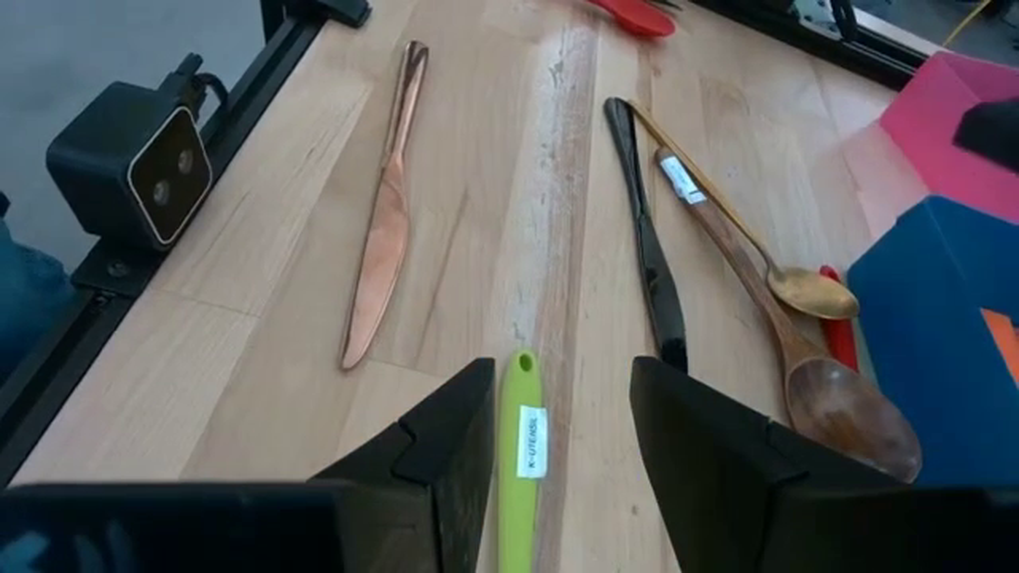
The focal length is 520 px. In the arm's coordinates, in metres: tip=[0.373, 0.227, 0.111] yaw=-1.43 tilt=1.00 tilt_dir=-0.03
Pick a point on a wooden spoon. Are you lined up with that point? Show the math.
Wooden spoon: pixel (828, 390)
Going straight down, the gripper lands at: (465, 502)
Error right in the picture: about 0.183 m
Error up in the picture: about 0.062 m
Picture right, in the arm's axes = (cos(yaw), sin(yaw)) = (cos(-1.43), sin(-1.43)) = (0.140, -0.990)
Picture up, in the arm's axes = (-sin(yaw), cos(yaw)) = (0.990, 0.140)
Move = error right * picture right + error up * picture up = 0.183 * (0.140, -0.990) + 0.062 * (0.990, 0.140) = (0.087, -0.172) m
New position = tip + move = (0.373, 0.227) + (0.087, -0.172) = (0.460, 0.055) m
Distance to move = sqrt(0.087^2 + (-0.172)^2) = 0.193 m
Lined up (within 0.02 m)? 0.193 >= 0.02, so no
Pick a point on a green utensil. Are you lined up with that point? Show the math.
Green utensil: pixel (523, 462)
Going straight down, the gripper lands at: (465, 502)
Error right in the picture: about 0.020 m
Error up in the picture: about 0.013 m
Picture right, in the arm's axes = (cos(yaw), sin(yaw)) = (cos(-1.43), sin(-1.43)) = (0.140, -0.990)
Picture up, in the arm's axes = (-sin(yaw), cos(yaw)) = (0.990, 0.140)
Move = error right * picture right + error up * picture up = 0.020 * (0.140, -0.990) + 0.013 * (0.990, 0.140) = (0.016, -0.018) m
New position = tip + move = (0.373, 0.227) + (0.016, -0.018) = (0.389, 0.209) m
Distance to move = sqrt(0.016^2 + (-0.018)^2) = 0.024 m
Lined up (within 0.02 m)? 0.024 >= 0.02, so no
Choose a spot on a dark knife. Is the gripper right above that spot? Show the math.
Dark knife: pixel (645, 237)
Going straight down, the gripper lands at: (465, 502)
Error right in the picture: about 0.099 m
Error up in the picture: about 0.154 m
Picture right, in the arm's axes = (cos(yaw), sin(yaw)) = (cos(-1.43), sin(-1.43)) = (0.140, -0.990)
Picture up, in the arm's axes = (-sin(yaw), cos(yaw)) = (0.990, 0.140)
Move = error right * picture right + error up * picture up = 0.099 * (0.140, -0.990) + 0.154 * (0.990, 0.140) = (0.166, -0.076) m
New position = tip + move = (0.373, 0.227) + (0.166, -0.076) = (0.539, 0.151) m
Distance to move = sqrt(0.166^2 + (-0.076)^2) = 0.183 m
Lined up (within 0.02 m)? 0.183 >= 0.02, so no
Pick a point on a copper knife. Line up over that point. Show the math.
Copper knife: pixel (382, 207)
Going straight down, the gripper lands at: (465, 502)
Error right in the picture: about -0.051 m
Error up in the picture: about 0.136 m
Picture right, in the arm's axes = (cos(yaw), sin(yaw)) = (cos(-1.43), sin(-1.43)) = (0.140, -0.990)
Picture up, in the arm's axes = (-sin(yaw), cos(yaw)) = (0.990, 0.140)
Move = error right * picture right + error up * picture up = -0.051 * (0.140, -0.990) + 0.136 * (0.990, 0.140) = (0.128, 0.070) m
New position = tip + move = (0.373, 0.227) + (0.128, 0.070) = (0.501, 0.297) m
Distance to move = sqrt(0.128^2 + 0.070^2) = 0.146 m
Lined up to begin with (within 0.02 m)? 0.146 >= 0.02, so no
